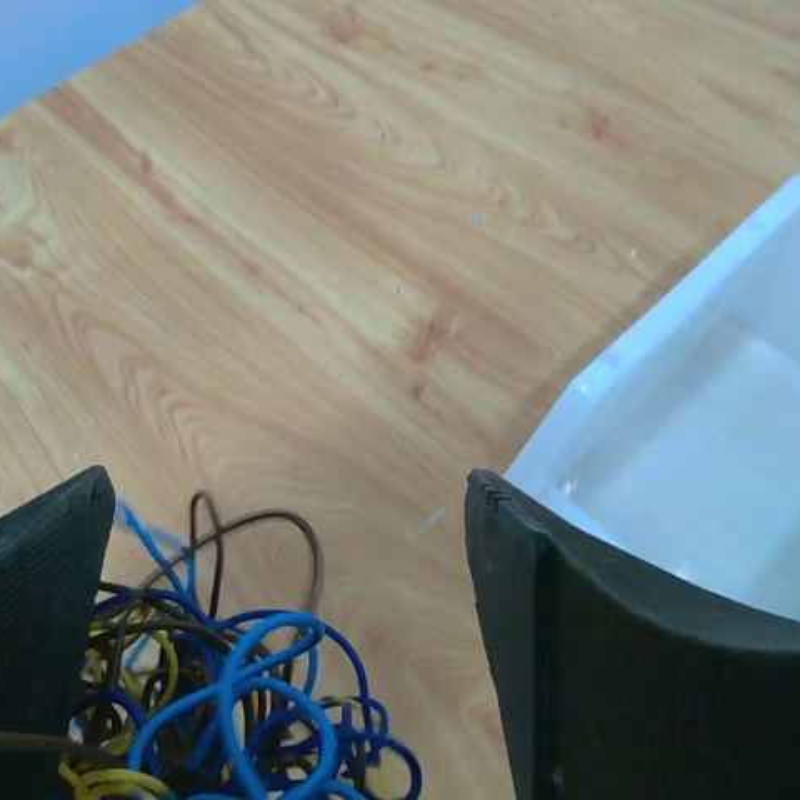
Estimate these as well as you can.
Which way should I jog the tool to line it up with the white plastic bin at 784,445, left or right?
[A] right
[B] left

A

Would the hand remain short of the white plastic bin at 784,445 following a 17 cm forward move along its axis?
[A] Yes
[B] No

B

